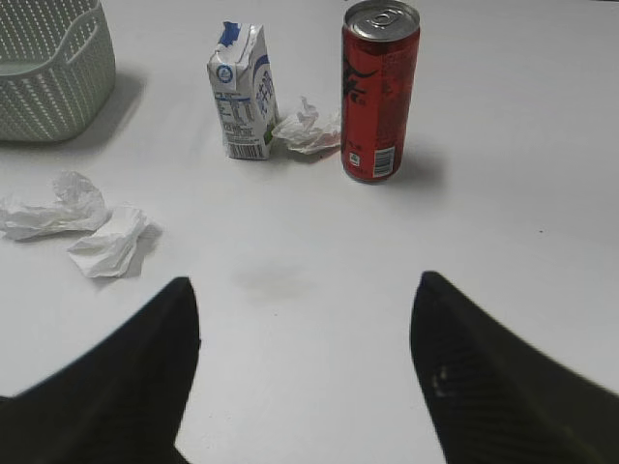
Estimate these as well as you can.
Relative to the camera, the spot at (x=540, y=242) sits at a depth of 14.9 inches.
Relative to the camera, the spot at (x=296, y=272) sits at a depth of 14.7 inches.
Relative to the camera, the spot at (x=294, y=283) sits at a depth of 14.4 inches.
Relative to the camera, the spot at (x=284, y=248) sits at a depth of 15.2 inches.
Relative to the camera, the spot at (x=591, y=163) sits at a depth of 16.9 inches.
Relative to the camera, the spot at (x=330, y=43) sits at a depth of 22.4 inches.
